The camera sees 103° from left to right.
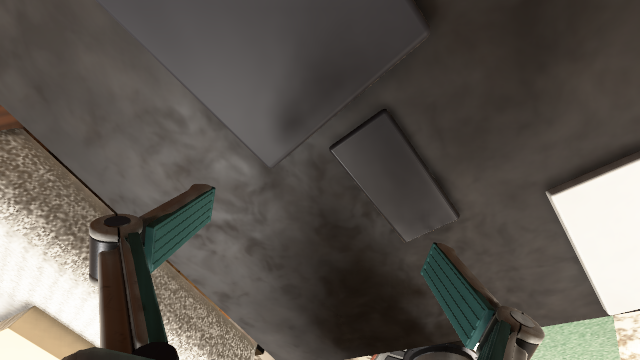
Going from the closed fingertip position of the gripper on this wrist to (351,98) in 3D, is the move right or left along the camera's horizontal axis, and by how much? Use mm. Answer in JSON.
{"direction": "right", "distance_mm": 22}

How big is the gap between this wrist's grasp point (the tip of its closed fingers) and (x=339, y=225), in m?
0.11

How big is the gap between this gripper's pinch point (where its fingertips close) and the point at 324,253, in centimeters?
13.6

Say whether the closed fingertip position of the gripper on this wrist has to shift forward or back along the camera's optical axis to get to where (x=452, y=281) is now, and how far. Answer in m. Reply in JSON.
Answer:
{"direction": "back", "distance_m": 0.029}

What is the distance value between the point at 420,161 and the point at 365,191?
0.06m

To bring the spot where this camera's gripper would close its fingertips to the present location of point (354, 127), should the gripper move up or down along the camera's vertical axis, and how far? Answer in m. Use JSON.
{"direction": "up", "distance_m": 0.078}

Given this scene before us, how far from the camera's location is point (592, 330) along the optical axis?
131.5 cm

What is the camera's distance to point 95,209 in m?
0.65

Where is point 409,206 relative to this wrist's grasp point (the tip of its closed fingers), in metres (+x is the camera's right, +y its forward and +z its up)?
(0.083, 0.071, 0.009)

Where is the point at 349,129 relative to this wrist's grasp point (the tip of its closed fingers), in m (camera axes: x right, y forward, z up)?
(0.024, 0.051, 0.077)

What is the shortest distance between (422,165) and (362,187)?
5.5 centimetres

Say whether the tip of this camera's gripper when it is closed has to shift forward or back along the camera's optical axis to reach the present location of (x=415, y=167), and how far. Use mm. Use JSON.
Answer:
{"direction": "forward", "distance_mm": 51}

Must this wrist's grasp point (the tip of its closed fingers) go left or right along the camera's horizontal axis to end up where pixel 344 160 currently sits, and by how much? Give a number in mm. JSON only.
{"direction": "right", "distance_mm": 20}

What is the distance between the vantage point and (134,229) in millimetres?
101

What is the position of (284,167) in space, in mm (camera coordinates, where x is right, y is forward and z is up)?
(-34, 247, 12)

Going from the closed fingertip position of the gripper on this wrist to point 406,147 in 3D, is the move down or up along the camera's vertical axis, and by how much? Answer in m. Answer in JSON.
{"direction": "up", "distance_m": 0.061}

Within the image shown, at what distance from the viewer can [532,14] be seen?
167 millimetres

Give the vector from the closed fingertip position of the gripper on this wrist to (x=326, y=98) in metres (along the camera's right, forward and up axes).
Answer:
(0.004, 0.020, 0.094)

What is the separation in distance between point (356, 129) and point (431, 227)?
0.12 metres

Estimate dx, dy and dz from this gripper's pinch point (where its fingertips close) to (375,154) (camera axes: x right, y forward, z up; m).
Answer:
(0.046, 0.050, 0.055)
